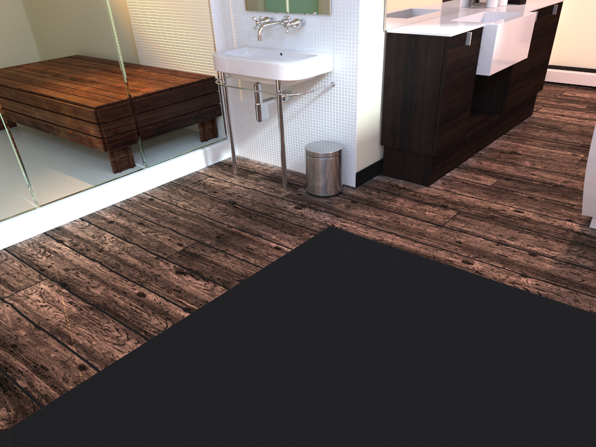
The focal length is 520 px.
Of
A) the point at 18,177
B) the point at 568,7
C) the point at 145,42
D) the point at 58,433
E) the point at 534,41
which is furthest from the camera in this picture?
the point at 568,7

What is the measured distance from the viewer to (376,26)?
2.74 metres

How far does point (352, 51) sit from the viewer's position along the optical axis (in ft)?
8.86

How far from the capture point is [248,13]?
9.94ft

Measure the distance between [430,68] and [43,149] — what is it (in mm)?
2045

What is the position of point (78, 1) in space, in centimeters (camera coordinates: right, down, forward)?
(-108, -119, 253)

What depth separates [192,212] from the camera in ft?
9.49

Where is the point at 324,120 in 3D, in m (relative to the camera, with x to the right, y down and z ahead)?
(0.16, -0.72, 3.02)

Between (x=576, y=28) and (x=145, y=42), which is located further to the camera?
(x=576, y=28)

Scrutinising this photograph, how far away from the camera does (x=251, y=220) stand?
109 inches

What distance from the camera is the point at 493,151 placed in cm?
355

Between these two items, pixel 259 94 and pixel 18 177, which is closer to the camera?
pixel 18 177

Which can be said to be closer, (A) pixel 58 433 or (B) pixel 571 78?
(A) pixel 58 433

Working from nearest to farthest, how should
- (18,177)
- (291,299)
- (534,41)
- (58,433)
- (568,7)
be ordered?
(58,433), (291,299), (18,177), (534,41), (568,7)

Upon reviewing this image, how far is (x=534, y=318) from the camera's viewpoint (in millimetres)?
765

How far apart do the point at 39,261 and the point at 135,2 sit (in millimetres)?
1455

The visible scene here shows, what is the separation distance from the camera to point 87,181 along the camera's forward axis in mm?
2872

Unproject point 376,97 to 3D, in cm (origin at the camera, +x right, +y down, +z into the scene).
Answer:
(45, -84, 296)

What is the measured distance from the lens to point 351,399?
25.4 inches

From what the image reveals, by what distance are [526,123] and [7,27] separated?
3.57 m

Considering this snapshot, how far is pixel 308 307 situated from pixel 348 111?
7.40 ft

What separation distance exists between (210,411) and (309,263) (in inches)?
13.8

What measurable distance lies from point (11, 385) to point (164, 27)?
6.86 feet
